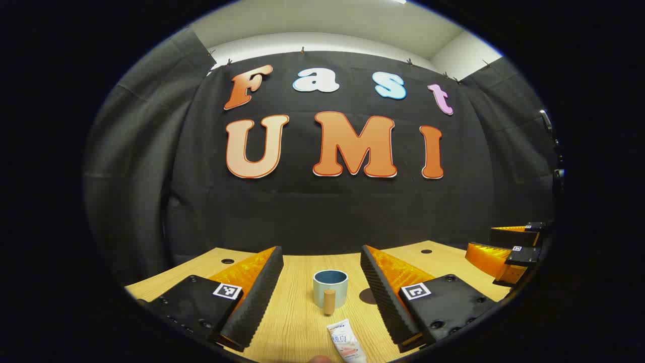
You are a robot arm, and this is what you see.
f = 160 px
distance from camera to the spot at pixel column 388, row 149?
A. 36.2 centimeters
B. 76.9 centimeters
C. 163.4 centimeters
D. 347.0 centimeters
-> B
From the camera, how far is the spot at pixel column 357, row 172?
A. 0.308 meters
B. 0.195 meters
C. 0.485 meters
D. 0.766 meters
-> D
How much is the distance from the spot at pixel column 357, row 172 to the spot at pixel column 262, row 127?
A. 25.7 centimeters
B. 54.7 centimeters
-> B
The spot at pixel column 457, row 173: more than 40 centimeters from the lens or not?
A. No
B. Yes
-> B
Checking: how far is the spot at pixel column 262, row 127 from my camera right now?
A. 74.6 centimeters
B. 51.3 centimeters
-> A
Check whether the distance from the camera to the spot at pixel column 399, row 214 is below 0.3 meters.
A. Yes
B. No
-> B
